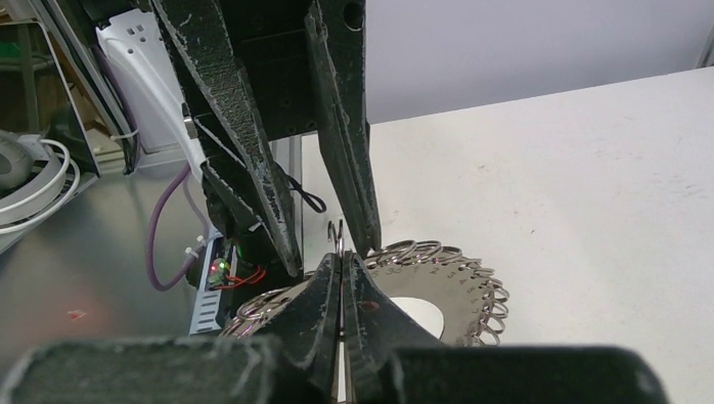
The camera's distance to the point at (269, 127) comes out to 0.20 metres.
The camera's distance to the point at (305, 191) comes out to 0.63 metres.
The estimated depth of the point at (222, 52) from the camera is 0.15 metres.
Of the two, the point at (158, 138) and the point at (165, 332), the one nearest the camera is the point at (165, 332).
